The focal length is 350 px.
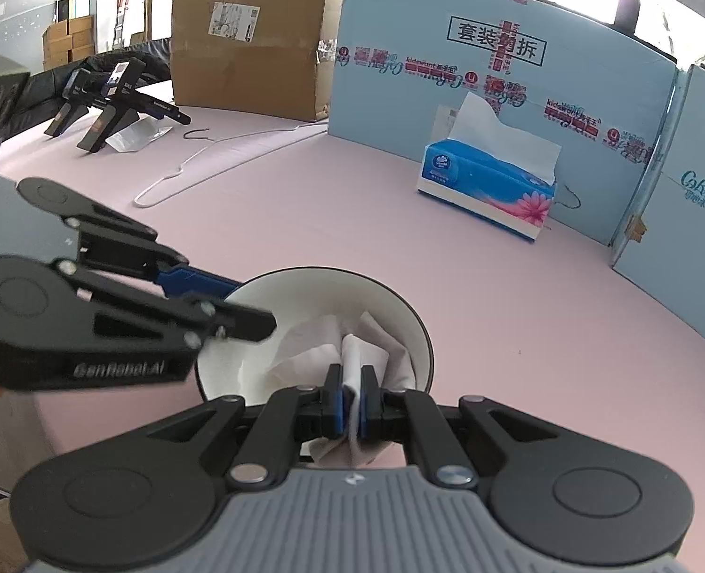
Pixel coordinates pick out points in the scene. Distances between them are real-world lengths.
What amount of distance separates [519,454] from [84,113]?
1.037 m

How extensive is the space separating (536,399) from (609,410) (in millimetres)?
71

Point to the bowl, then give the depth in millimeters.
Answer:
[396,314], 160 millimeters

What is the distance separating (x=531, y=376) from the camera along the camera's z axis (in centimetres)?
22.4

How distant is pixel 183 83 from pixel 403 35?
0.554 m

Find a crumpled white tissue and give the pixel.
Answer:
[320,347]

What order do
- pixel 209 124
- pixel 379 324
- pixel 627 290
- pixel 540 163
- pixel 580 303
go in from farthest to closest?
pixel 209 124 > pixel 540 163 > pixel 627 290 > pixel 580 303 > pixel 379 324

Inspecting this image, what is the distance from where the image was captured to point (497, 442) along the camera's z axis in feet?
0.209

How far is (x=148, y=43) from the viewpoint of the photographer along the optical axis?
1.699 m

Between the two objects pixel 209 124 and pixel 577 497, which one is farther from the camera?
pixel 209 124

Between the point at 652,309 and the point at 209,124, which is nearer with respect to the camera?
the point at 652,309

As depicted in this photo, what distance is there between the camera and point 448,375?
0.726ft

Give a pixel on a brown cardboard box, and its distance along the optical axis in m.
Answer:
(250, 45), 0.543 m

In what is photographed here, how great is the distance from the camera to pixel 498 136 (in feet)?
1.252

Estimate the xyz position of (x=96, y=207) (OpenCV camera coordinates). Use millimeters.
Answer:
(-134, -41, 144)

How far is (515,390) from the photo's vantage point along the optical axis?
21.4 cm

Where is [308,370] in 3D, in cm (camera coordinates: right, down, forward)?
(-1.9, 3.7, 15.0)

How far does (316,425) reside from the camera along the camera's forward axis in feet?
0.317

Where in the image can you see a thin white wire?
(198, 163)

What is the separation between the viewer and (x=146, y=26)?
293.7 centimetres

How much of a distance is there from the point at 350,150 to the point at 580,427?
462 mm
